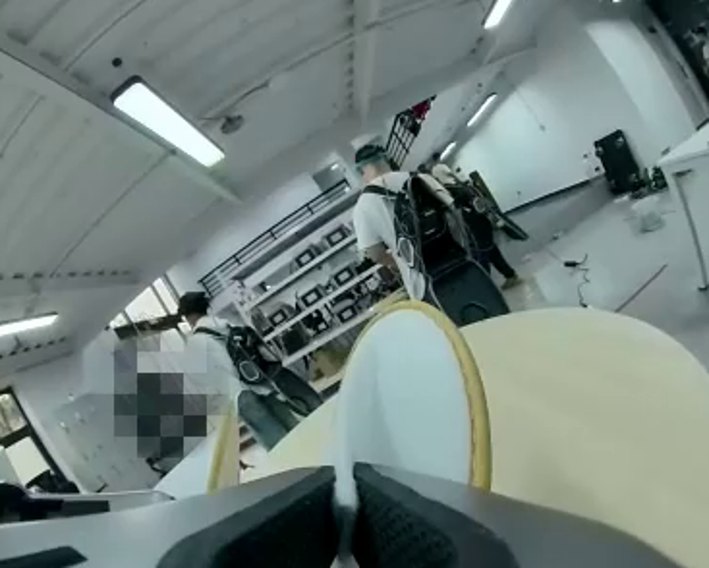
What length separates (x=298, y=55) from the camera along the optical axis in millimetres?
2252

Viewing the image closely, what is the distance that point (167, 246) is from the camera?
12.225 feet

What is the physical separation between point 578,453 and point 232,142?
345.8cm

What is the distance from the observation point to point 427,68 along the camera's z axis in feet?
11.678

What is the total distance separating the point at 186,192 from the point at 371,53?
2445mm

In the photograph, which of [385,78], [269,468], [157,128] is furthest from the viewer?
[385,78]

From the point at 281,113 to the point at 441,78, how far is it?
94.57 inches

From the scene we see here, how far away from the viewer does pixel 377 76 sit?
3.219 m

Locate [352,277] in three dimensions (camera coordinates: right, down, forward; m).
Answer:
(-0.024, -0.082, 3.445)

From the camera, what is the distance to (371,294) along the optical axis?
358.4 centimetres

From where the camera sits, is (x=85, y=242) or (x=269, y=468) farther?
(x=85, y=242)

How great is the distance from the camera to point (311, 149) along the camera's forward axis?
146.98 inches

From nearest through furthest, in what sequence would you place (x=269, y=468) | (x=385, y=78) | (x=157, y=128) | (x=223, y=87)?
(x=269, y=468), (x=157, y=128), (x=223, y=87), (x=385, y=78)

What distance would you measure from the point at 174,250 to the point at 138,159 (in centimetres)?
189.6

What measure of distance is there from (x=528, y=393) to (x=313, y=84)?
3320 millimetres

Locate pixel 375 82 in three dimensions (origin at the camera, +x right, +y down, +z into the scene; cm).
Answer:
(27.4, -251.2, 332.4)

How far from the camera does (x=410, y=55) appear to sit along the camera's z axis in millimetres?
3083

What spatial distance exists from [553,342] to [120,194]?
329.3 cm

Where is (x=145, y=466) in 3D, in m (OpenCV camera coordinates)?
(-3.310, 2.804, 3.440)

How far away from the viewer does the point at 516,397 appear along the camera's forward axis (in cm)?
44.7

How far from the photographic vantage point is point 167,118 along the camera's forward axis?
1.560m

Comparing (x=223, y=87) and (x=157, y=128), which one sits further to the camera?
(x=223, y=87)

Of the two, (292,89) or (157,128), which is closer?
(157,128)
